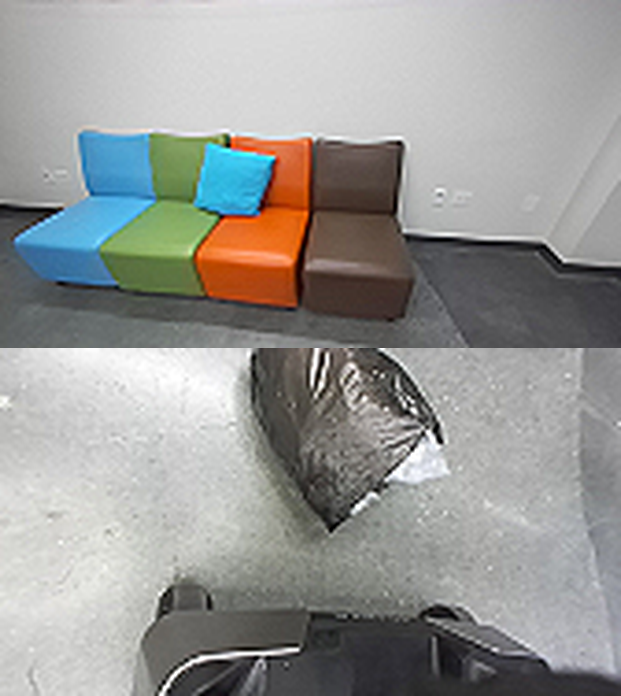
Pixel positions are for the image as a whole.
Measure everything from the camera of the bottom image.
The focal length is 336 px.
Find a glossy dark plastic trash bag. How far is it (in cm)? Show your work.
Position in the image: (360, 427)
Edges: (274, 451), (409, 381)
Apparent size = √((409 − 274)² + (451 − 381)²) = 152 px
Real size ≈ 24.3 cm
Depth = focal length × real size / apparent size = 336 × 24.3 / 152 = 53.7 cm
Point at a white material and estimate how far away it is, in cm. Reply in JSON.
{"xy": [427, 460], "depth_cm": 52.6}
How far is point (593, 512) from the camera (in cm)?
114.8
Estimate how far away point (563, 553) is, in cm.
109.3
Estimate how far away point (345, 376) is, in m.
0.487
